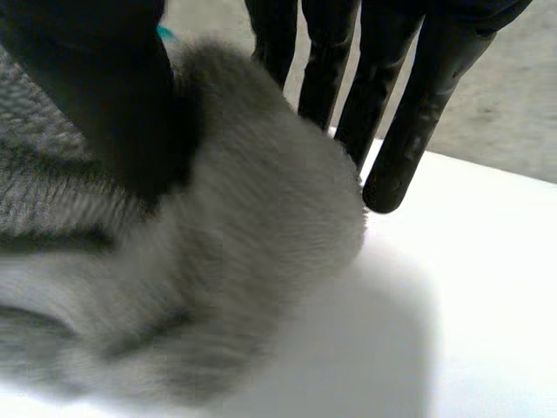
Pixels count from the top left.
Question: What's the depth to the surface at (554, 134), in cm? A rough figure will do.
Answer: 47 cm

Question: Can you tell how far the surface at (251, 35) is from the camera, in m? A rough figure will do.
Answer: 0.67 m

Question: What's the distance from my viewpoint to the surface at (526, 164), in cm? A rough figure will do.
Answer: 50 cm

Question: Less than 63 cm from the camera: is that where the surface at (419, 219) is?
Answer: Yes

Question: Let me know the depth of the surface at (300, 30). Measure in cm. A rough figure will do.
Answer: 61 cm

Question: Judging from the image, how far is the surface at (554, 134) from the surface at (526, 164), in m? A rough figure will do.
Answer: 0.05 m

